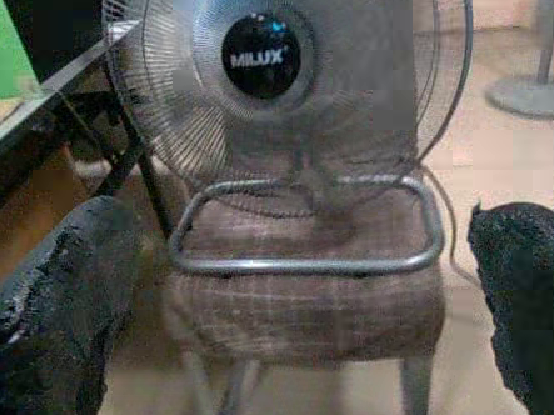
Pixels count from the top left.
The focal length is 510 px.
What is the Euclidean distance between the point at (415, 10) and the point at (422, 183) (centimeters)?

Estimated: 30.6 cm.

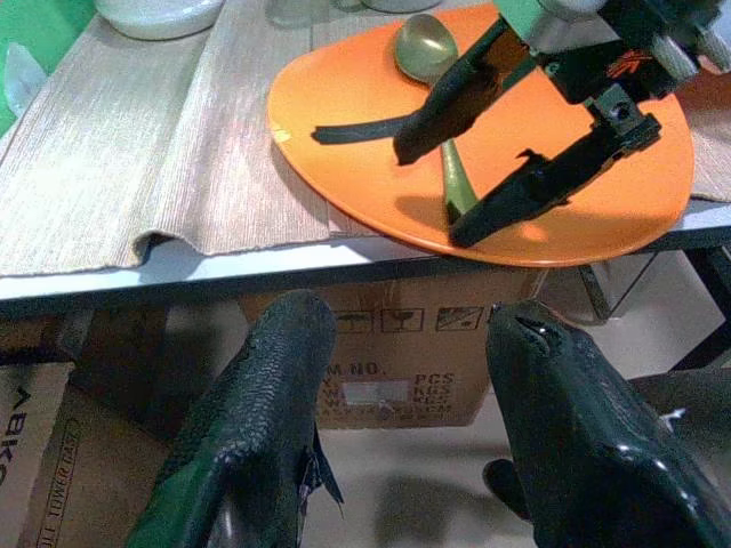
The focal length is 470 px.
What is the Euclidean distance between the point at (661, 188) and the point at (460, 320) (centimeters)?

Estimated: 32.2 cm.

